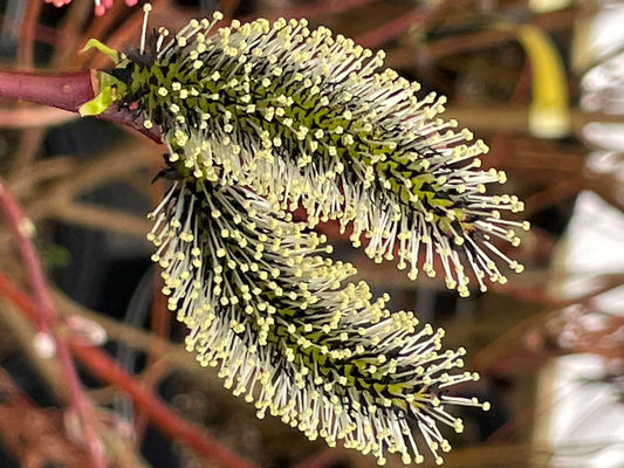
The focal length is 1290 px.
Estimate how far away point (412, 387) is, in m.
0.117
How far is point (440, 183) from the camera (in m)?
0.114
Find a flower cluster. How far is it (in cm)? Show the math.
Pixel: (275, 265)
Edge pixels: (205, 22), (440, 461)
Span in pixels = √((440 − 205)² + (461 − 22)²) = 498 px
Physical span ≈ 4.5 cm
Depth = focal length × physical span ÷ span in pixels = 1290 × 4.5 ÷ 498 = 11.7 cm
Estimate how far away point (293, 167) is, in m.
0.114
